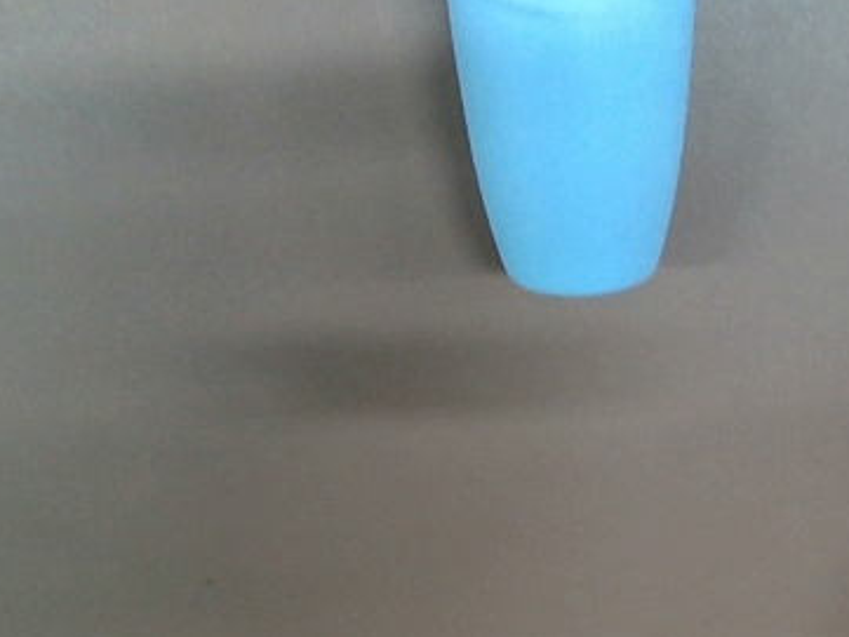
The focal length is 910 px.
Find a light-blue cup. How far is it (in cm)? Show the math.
Location: (572, 38)
Endpoints: (469, 128), (685, 113)
Span in the image = sqrt((685 - 469)^2 + (128 - 113)^2) = 217 px
Real span ≈ 6.6 cm
Depth = focal length * real span / span in the image = 910 * 6.6 / 217 = 27.7 cm
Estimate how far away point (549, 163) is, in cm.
27.2
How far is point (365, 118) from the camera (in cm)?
33.1
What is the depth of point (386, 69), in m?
0.324
